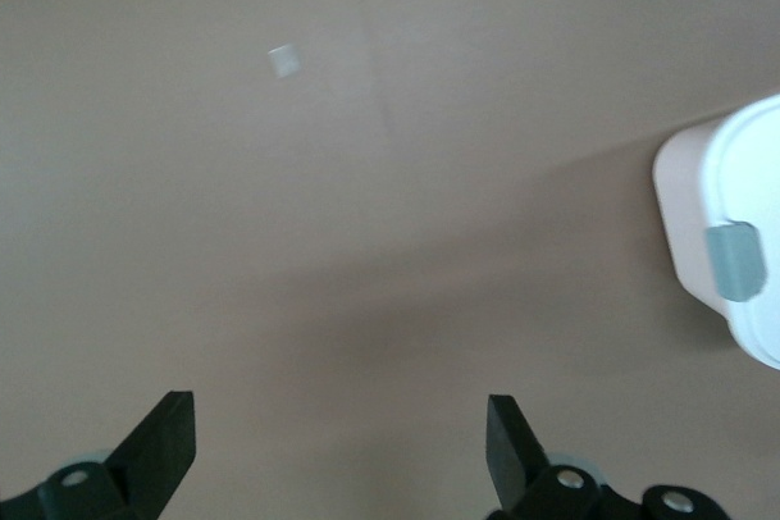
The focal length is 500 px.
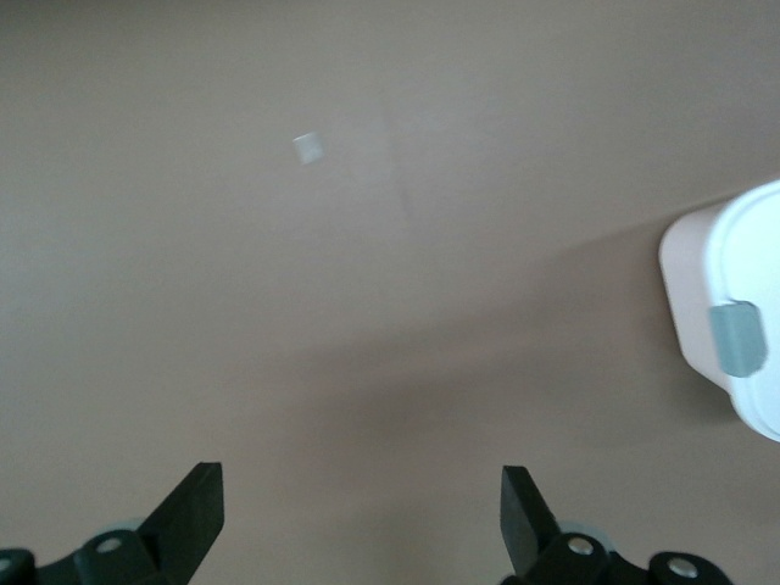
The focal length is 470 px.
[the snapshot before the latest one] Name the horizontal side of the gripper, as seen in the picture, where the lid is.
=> right
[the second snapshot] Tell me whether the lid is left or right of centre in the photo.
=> right
